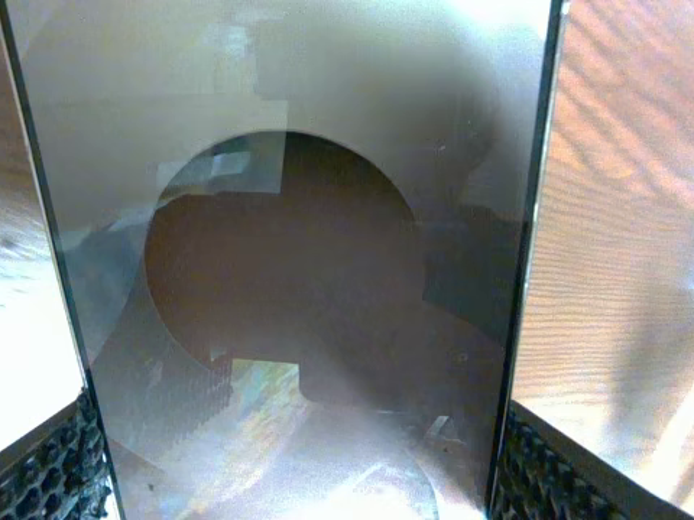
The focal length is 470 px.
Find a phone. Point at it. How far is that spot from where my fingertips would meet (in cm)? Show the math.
Where the fingertips would meet: pixel (306, 426), depth ≈ 9.5 cm
Phone: pixel (288, 143), depth ≈ 7.4 cm
Ahead = object depth - fingertip depth = 7.4 - 9.5 = -2.1 cm
Right of the fingertips ≈ -0.3 cm
Down from the fingertips ≈ -5.2 cm
Distance = sqrt(ahead^2 + right^2 + down^2) = sqrt((-2.1)^2 + (-0.3)^2 + (-5.2)^2) = 5.6 cm
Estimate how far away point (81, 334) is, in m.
0.085
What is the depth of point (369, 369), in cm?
8.7
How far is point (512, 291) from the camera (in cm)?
8.0
